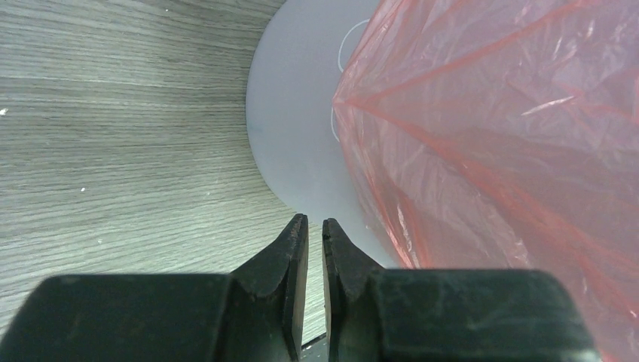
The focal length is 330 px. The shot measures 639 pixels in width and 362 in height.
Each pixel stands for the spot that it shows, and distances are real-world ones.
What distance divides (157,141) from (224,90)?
51 mm

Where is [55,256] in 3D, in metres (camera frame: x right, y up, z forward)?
(-0.134, -0.037, 0.164)

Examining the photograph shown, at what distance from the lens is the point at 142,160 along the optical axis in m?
0.18

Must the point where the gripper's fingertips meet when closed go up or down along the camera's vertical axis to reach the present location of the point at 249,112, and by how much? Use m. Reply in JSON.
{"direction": "up", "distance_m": 0.063}

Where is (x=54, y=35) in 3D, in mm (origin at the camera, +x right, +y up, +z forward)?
(-119, 66, 144)

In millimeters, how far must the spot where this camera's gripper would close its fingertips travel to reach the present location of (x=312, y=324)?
207

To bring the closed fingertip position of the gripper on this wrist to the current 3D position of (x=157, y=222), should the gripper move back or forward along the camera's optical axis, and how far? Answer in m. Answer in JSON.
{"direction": "forward", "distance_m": 0.045}

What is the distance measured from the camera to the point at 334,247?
10.3 cm

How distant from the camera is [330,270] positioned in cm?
8.8

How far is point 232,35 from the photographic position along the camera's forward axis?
0.651 ft

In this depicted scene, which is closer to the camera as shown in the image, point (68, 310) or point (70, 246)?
point (68, 310)

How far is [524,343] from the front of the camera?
0.098 ft

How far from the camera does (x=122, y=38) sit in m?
0.16

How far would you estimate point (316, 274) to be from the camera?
0.30m

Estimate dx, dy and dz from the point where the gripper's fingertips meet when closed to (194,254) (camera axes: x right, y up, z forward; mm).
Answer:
(-81, -30, 66)

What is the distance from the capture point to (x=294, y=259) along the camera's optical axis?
0.09 m

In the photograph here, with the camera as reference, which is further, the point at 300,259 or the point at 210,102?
the point at 210,102

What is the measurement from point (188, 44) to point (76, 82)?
0.06 metres

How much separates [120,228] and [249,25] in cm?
14.4

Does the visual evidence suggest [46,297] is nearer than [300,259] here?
Yes

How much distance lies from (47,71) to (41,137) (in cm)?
3.0

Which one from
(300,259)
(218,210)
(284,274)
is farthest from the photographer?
(218,210)

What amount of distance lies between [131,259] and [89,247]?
0.02 meters

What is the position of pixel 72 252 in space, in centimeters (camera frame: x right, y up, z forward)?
(-12.9, -3.6, 16.8)

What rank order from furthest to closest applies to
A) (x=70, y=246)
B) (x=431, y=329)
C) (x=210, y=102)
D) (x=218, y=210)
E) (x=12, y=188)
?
(x=218, y=210) > (x=210, y=102) > (x=70, y=246) > (x=12, y=188) > (x=431, y=329)

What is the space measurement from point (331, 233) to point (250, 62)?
0.14 meters

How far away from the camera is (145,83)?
0.566ft
